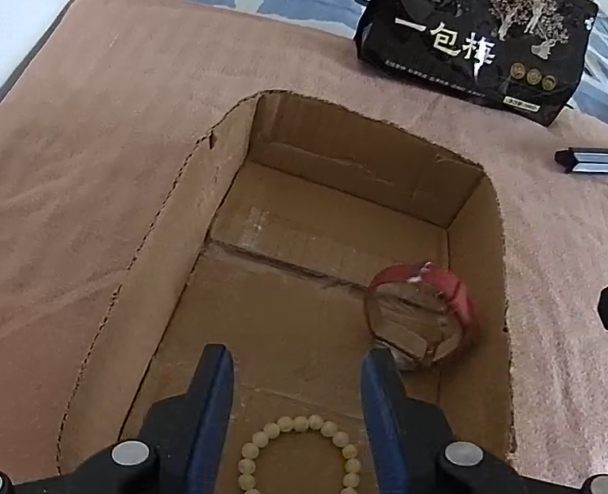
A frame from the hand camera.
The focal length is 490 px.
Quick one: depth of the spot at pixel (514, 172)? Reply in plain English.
Seen from the camera, the spot at pixel (514, 172) lies at a depth of 42.0 centimeters.
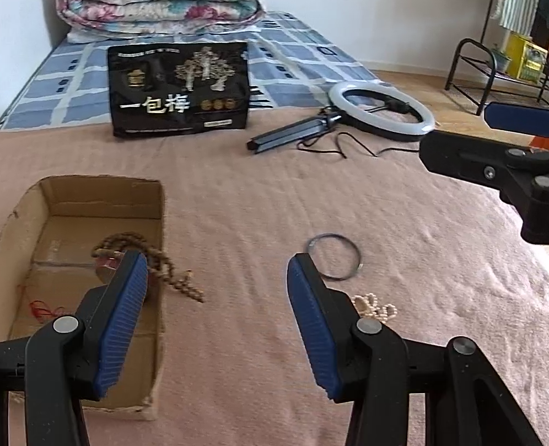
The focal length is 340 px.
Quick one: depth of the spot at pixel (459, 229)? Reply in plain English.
Seen from the camera, the spot at pixel (459, 229) lies at a depth of 47.7 centimeters.
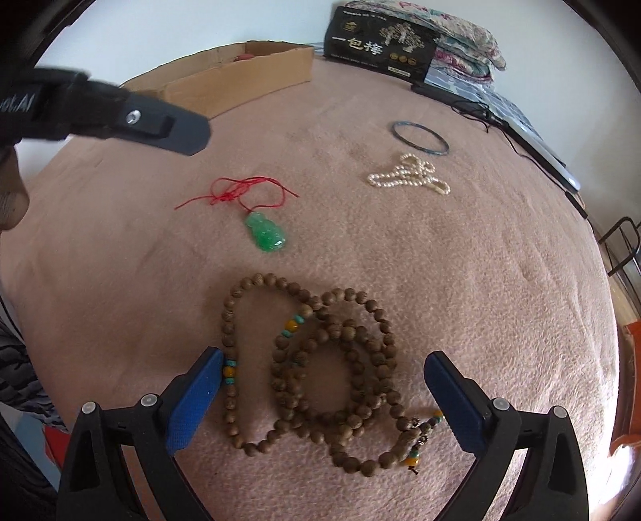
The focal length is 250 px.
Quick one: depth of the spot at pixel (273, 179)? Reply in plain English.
Seen from the camera, the spot at pixel (273, 179) lies at a depth of 16.7 centimeters.
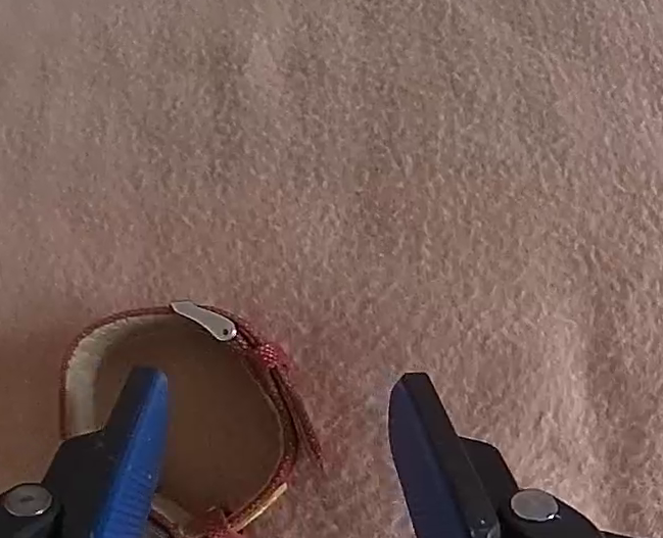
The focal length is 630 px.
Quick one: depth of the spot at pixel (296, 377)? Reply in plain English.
Seen from the camera, the spot at pixel (296, 377) lies at a depth of 15.0 centimeters.
